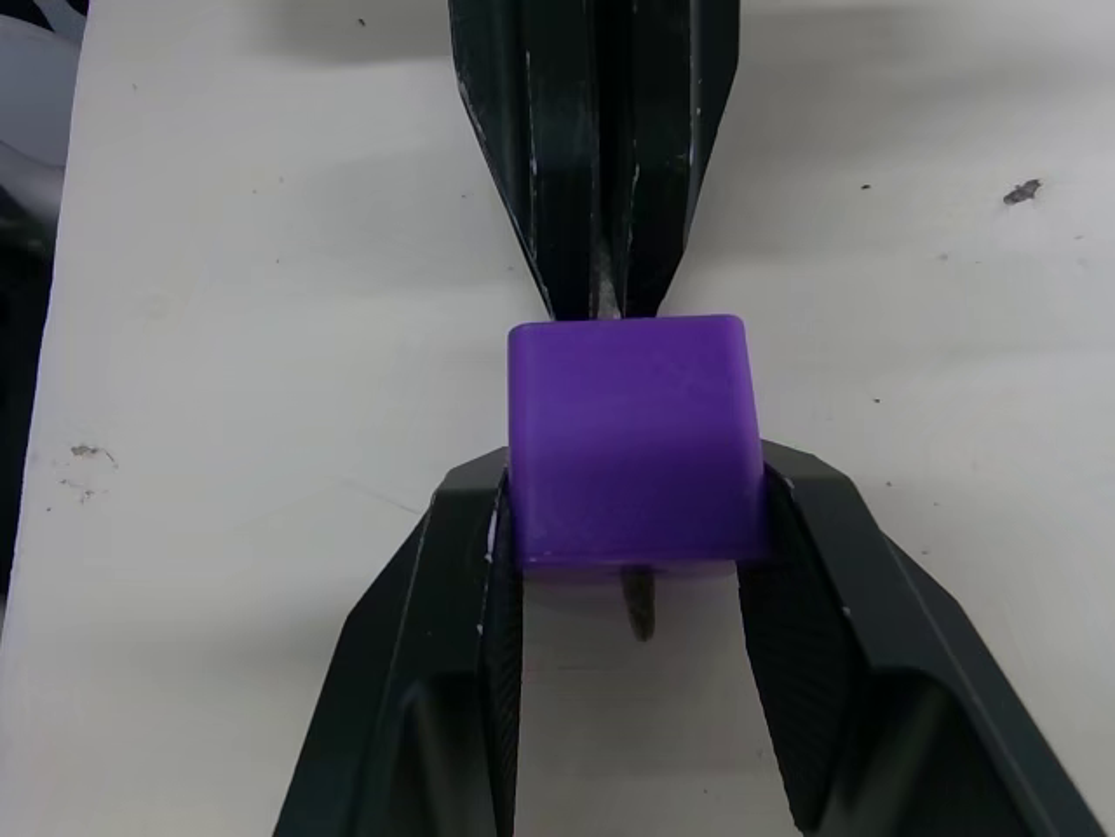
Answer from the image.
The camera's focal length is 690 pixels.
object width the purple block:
2.8 cm
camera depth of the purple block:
7.6 cm
